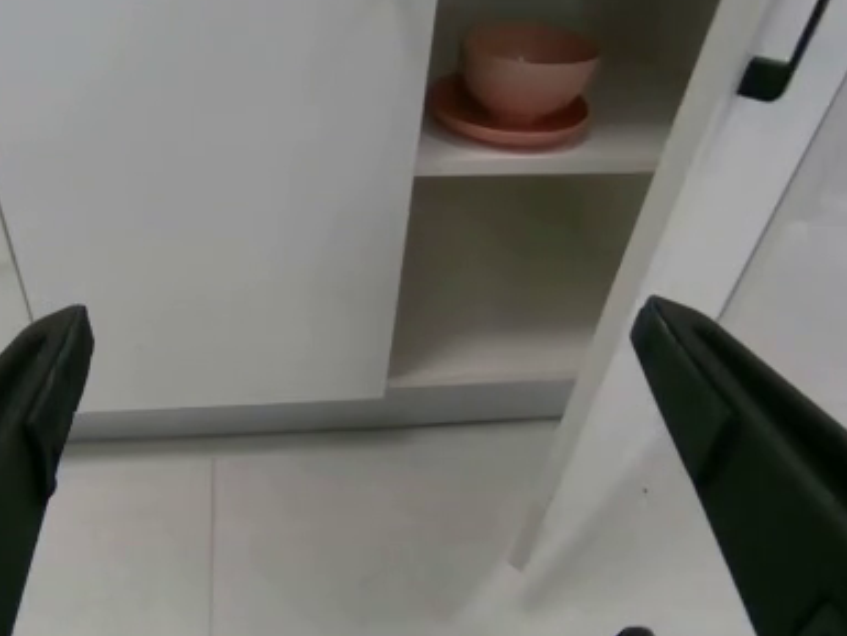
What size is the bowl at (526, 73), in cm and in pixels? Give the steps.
Physical size ≈ 12.8 cm
Edges: (463, 73), (592, 73)
Size in pixels = 592 − 463 = 129 px
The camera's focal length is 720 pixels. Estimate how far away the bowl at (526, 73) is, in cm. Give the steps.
Depth = focal length × physical size ÷ size in pixels = 720 × 12.8 ÷ 129 = 71.4 cm
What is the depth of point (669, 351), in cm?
11.9
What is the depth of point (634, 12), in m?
0.939
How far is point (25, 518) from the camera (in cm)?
10.2
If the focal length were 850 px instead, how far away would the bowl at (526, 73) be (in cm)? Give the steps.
Depth = focal length × physical size ÷ size in pixels = 850 × 12.8 ÷ 129 = 84.3 cm
